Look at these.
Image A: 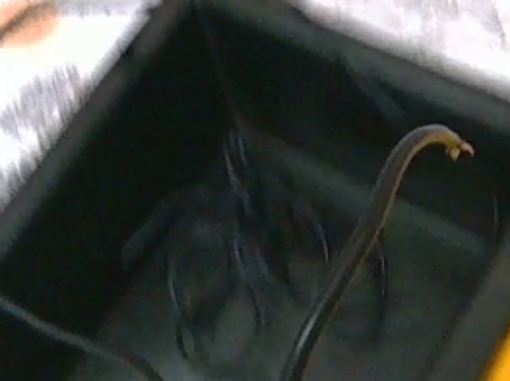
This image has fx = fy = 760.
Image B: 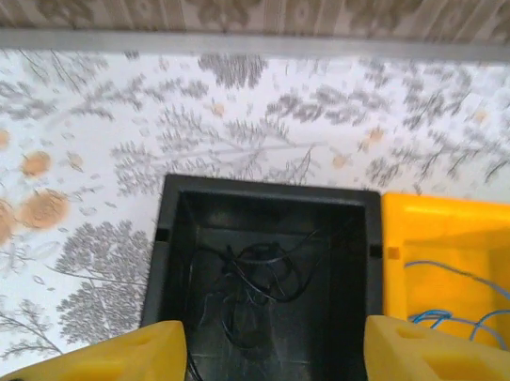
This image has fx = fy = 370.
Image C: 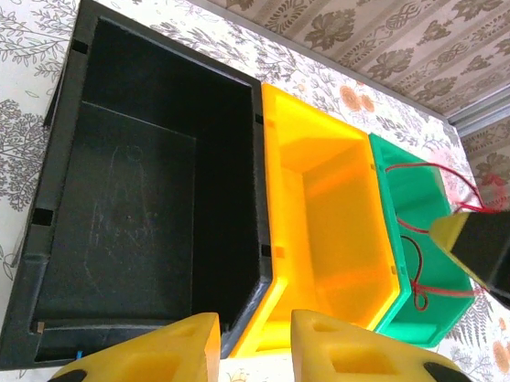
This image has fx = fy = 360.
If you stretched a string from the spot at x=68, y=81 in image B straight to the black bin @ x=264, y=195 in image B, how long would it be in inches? 8.5 inches.
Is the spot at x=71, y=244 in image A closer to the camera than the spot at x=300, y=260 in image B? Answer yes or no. Yes.
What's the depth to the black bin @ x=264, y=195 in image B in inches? 7.8 inches.
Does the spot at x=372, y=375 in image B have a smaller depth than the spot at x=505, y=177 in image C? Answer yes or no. Yes.
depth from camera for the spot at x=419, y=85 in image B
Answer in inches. 12.7 inches.
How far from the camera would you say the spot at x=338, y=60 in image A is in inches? 7.7 inches.
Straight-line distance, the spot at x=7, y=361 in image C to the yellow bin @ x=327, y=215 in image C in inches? 9.9 inches.
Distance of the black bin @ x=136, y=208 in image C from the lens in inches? 9.5 inches.
